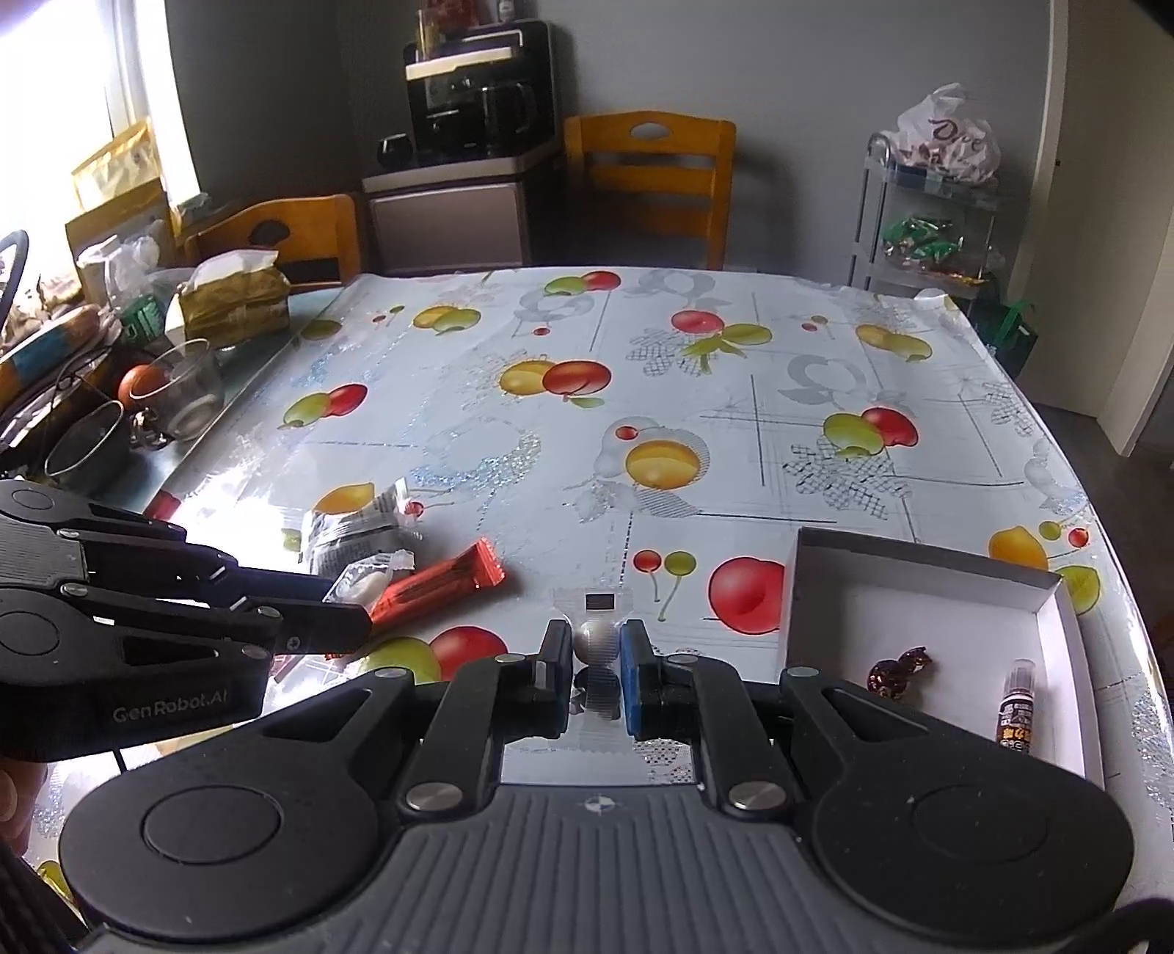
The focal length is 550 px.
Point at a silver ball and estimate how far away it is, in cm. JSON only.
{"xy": [596, 637], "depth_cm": 13.3}
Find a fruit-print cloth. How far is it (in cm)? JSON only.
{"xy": [633, 428], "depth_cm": 42.7}
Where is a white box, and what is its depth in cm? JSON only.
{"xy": [866, 601], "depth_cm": 29.3}
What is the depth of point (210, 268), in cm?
49.7
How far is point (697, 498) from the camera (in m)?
0.371
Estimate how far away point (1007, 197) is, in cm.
102.1
